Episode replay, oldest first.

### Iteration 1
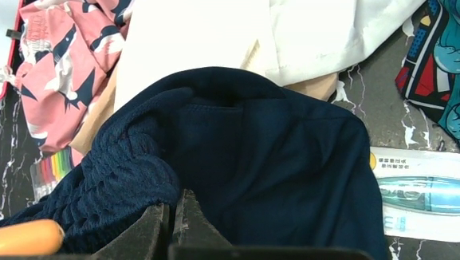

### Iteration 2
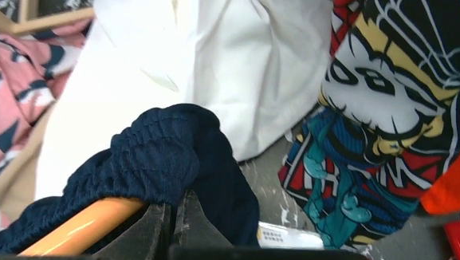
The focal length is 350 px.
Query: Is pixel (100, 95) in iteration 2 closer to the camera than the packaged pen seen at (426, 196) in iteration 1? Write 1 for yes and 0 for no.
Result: 0
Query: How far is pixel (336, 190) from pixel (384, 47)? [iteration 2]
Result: 20 cm
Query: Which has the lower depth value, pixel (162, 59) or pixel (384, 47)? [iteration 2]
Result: pixel (384, 47)
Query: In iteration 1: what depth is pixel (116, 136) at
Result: 16 cm
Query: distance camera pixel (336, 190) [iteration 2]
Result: 36 cm
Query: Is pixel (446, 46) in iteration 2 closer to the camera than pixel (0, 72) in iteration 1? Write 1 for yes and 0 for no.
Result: 1
